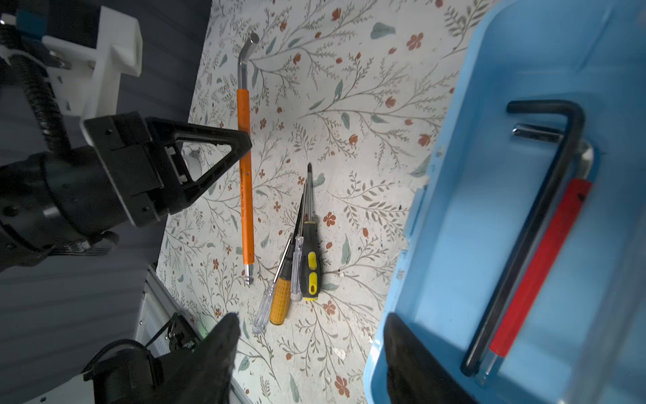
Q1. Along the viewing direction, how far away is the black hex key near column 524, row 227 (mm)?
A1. Around 161 millimeters

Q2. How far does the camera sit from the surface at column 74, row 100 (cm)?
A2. Around 15.7 centimeters

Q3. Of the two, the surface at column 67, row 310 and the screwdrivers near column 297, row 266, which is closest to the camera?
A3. The screwdrivers near column 297, row 266

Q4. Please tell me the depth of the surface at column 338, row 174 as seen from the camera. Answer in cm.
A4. Around 27.6 centimeters

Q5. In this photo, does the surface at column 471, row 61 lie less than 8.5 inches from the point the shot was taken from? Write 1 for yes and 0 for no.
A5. 1

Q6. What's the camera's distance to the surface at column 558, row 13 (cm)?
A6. Around 13.1 centimeters

